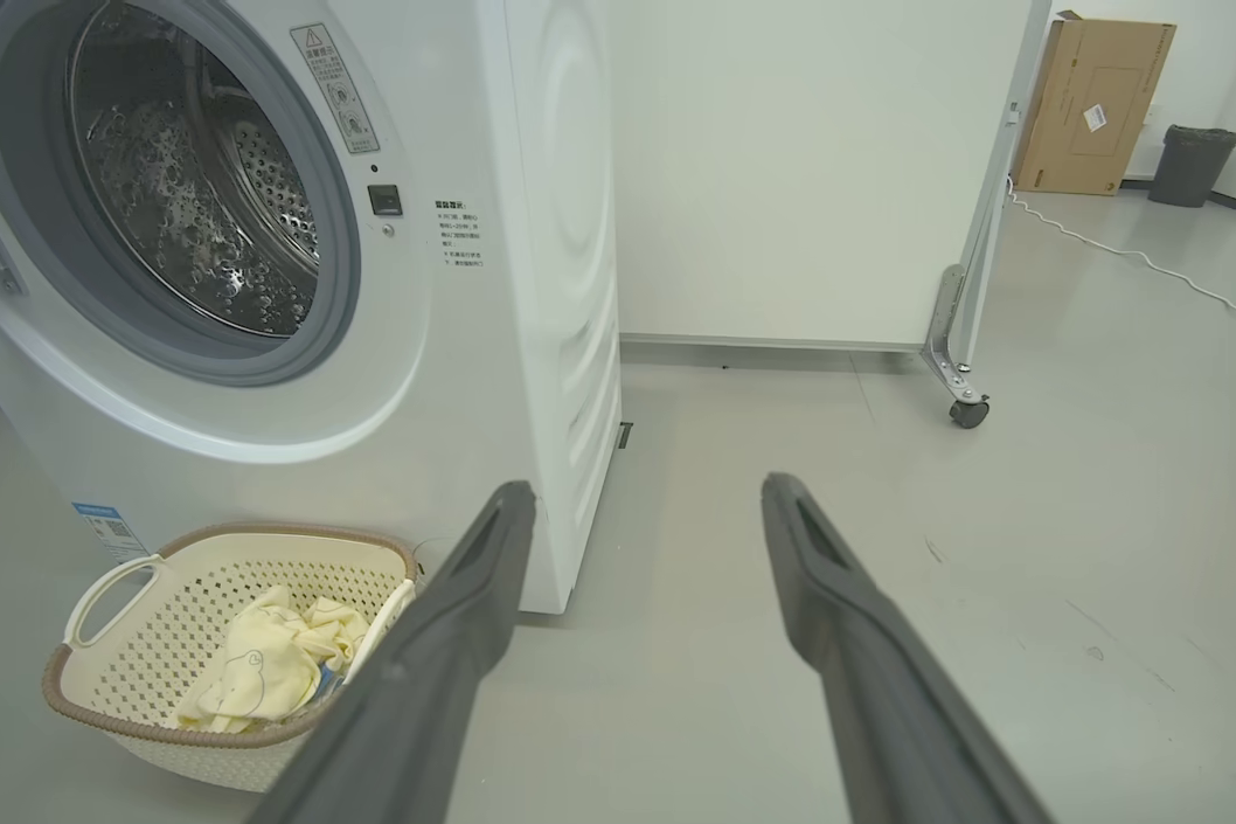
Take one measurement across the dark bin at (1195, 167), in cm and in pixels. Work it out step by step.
Real span ≈ 23.8 cm
Edges: (1162, 158), (1219, 174)
Span in pixels = √((1219 - 1162)² + (174 - 158)²) = 59 px
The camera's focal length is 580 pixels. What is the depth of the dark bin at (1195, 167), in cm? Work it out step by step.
Distance = focal length · real span / span in pixels = 580 · 23.8 / 59 = 234.0 cm
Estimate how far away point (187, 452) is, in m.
0.572
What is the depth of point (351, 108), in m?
0.390
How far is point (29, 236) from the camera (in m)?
0.470
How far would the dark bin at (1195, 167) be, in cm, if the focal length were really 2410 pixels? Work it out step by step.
Distance = focal length · real span / span in pixels = 2410 · 23.8 / 59 = 972.2 cm
